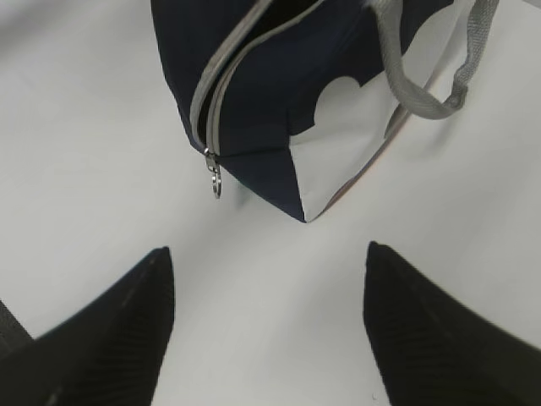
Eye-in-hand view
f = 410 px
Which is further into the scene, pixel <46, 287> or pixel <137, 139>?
Pixel <137, 139>
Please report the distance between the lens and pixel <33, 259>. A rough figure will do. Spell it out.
Thirty-seven centimetres
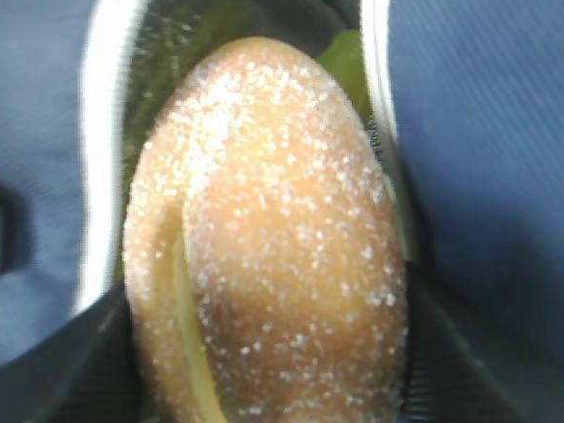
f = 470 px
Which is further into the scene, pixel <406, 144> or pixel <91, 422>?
Pixel <406, 144>
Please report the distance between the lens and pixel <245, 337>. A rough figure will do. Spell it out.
Eight centimetres
